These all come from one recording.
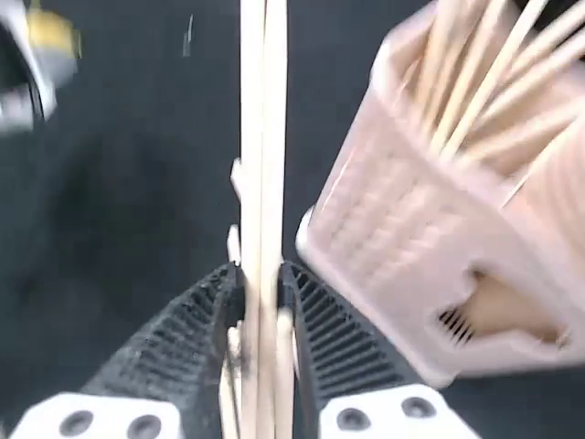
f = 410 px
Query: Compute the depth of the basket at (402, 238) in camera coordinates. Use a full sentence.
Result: The basket at (402, 238) appears at a camera distance of 0.205 metres.
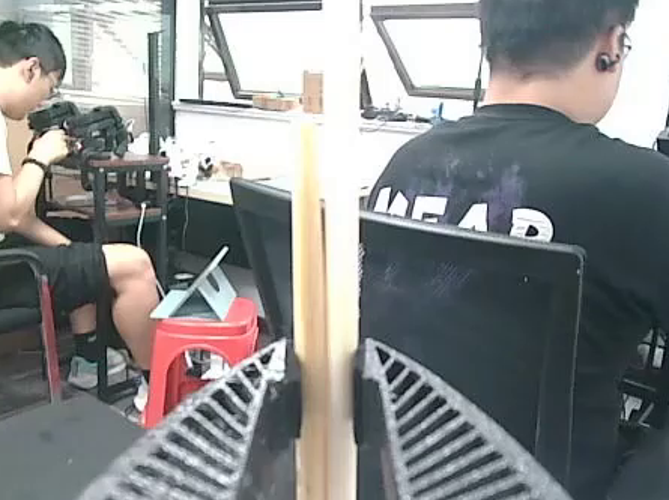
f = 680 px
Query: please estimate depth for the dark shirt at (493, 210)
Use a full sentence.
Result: The dark shirt at (493, 210) appears at a camera distance of 0.708 metres.
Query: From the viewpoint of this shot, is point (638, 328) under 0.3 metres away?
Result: No.
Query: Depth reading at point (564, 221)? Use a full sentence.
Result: The camera's distance to point (564, 221) comes out to 0.673 metres.
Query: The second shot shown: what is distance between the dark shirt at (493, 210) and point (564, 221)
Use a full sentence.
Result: Between the dark shirt at (493, 210) and point (564, 221), the distance is 0.074 metres.
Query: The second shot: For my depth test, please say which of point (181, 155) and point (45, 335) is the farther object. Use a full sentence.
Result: Out of point (181, 155) and point (45, 335), the one further from the camera is point (181, 155).
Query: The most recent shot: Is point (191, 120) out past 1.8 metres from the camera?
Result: Yes.
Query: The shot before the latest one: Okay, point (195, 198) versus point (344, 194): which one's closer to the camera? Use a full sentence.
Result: When point (195, 198) and point (344, 194) are compared by distance to the camera, the closer is point (344, 194).
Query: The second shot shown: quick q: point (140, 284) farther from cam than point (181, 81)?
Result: No.
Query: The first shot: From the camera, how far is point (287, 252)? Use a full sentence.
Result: Looking through the camera, point (287, 252) is about 0.291 metres away.
